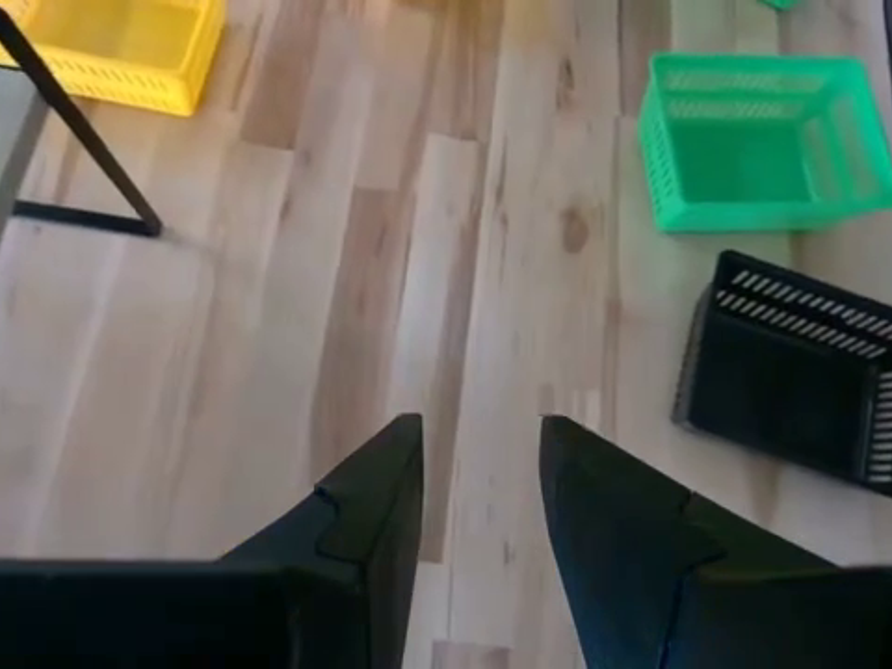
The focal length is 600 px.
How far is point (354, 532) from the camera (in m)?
0.064
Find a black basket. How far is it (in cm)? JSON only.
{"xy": [818, 372], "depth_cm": 39.9}
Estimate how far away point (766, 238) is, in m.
0.429
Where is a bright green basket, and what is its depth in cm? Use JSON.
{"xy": [760, 123], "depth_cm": 45.5}
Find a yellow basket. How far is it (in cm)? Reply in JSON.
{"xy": [132, 39], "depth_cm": 42.1}
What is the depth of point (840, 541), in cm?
37.2
